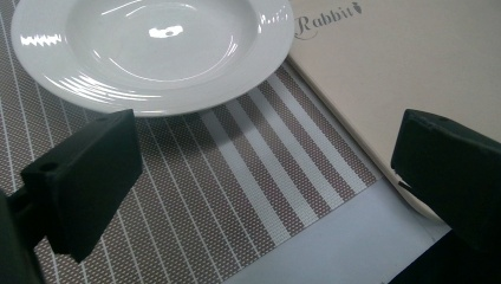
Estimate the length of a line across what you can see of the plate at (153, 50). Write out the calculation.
Real size ≈ 18.0 cm
Edges: (18, 58), (284, 58)
Size in the image = 284 − 18 = 266 px
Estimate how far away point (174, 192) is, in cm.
17.0
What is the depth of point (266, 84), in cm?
22.2
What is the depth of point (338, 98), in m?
0.220
